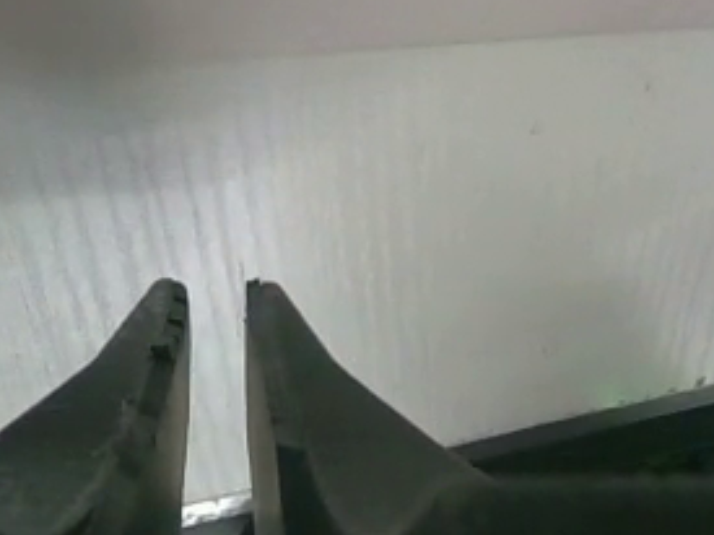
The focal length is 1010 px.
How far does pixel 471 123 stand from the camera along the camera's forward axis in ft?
0.57

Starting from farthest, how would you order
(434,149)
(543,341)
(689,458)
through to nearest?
(689,458), (543,341), (434,149)

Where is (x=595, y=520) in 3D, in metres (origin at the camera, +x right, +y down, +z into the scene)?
(0.008, 0.008, 0.035)

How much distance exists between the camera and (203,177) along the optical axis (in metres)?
0.17

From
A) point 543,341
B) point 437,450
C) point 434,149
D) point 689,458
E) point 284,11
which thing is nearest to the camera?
point 437,450

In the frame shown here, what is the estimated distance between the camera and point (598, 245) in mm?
201

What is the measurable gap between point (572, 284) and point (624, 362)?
0.095ft

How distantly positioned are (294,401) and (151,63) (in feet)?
0.24

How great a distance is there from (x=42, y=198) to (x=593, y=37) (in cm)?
9.4

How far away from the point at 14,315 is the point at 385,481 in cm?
11.1

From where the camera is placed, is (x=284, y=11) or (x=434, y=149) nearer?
(x=284, y=11)

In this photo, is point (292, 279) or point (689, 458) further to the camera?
point (689, 458)

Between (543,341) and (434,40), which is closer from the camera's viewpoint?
(434,40)

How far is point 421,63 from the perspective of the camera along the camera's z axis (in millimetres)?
164

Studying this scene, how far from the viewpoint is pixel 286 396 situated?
100 mm

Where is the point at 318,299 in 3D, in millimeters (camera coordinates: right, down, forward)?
(-8, 6, 189)

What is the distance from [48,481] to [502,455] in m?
0.17

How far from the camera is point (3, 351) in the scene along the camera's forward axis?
17.6 cm

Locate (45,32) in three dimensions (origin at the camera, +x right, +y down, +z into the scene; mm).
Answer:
(-46, -34, 142)

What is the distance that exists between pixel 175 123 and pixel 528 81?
0.196ft

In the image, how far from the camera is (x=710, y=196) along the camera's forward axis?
20.1cm

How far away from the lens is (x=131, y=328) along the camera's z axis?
0.394 ft

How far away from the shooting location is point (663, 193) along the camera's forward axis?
19.7cm
